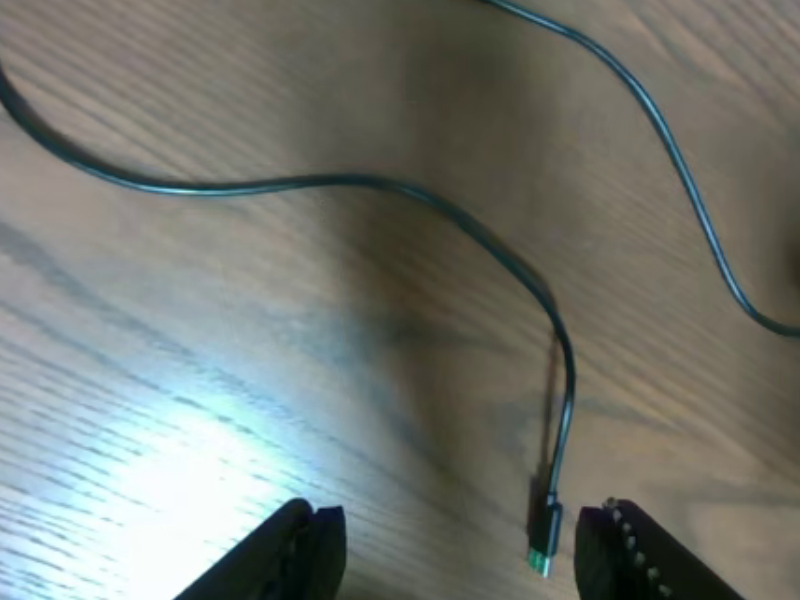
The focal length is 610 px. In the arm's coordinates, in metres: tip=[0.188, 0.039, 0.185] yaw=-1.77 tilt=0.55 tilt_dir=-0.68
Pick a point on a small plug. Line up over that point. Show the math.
Small plug: at (546, 514)
Where the gripper would land: (343, 399)
Offset right in the picture ≈ 0.103 m
Offset up in the picture ≈ -0.062 m
Picture right, in the arm's axes = (cos(yaw), sin(yaw)) = (cos(-1.77), sin(-1.77)) = (-0.198, -0.980)
Picture up, in the arm's axes = (-sin(yaw), cos(yaw)) = (0.980, -0.198)
Move = offset right · picture right + offset up · picture up = 0.103 · (-0.198, -0.980) + (-0.062) · (0.980, -0.198) = (-0.081, -0.089) m
Target = tip + move = (0.188, 0.039) + (-0.081, -0.089) = (0.107, -0.050) m
Length of the move = √((-0.081)² + (-0.089)²) = 0.120 m
Already lined up (within 0.02 m)? 0.120 ≥ 0.02, so no
